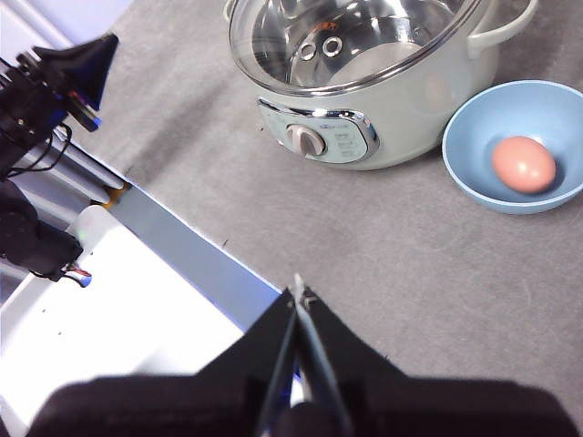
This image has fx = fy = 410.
A grasp on the egg requires a jaw opening of about 5 cm.
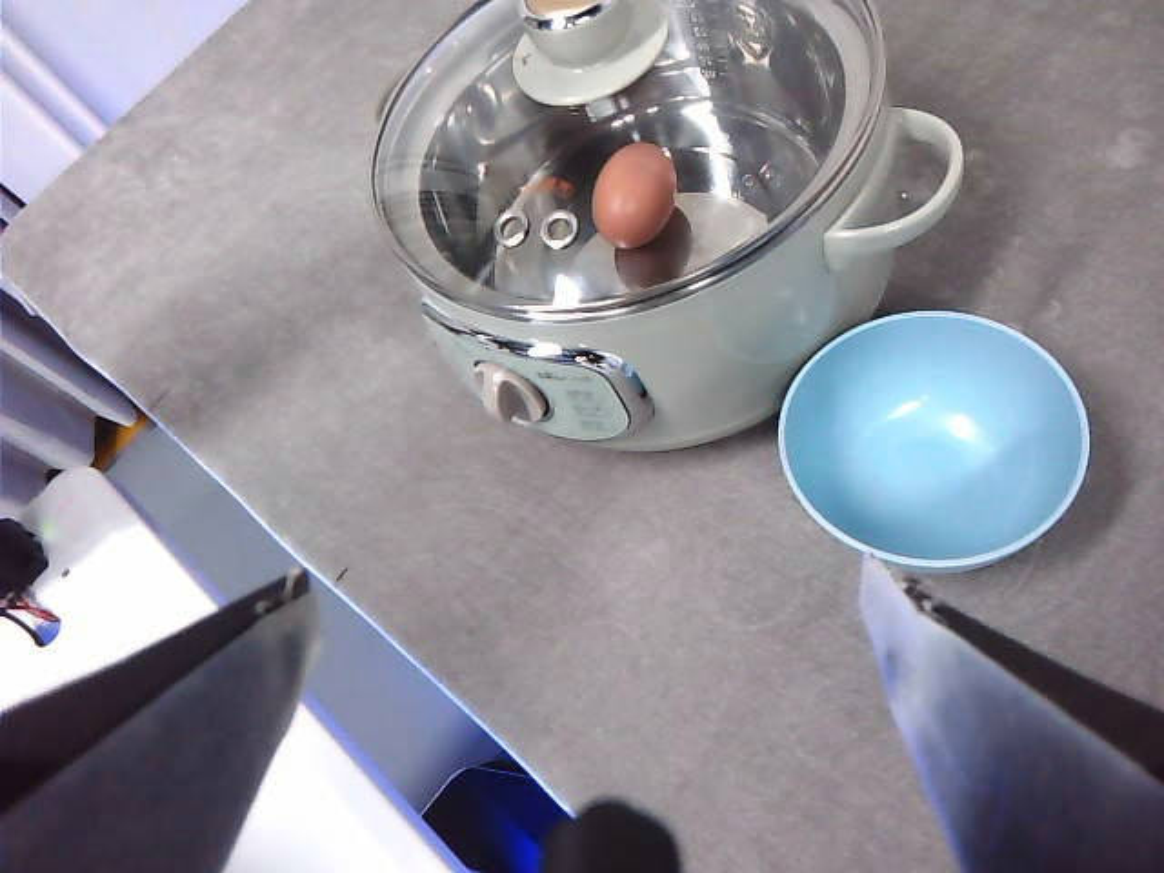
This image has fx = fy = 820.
A grasp on the brown egg near x=632, y=204 requires a jaw opening of about 5 cm.
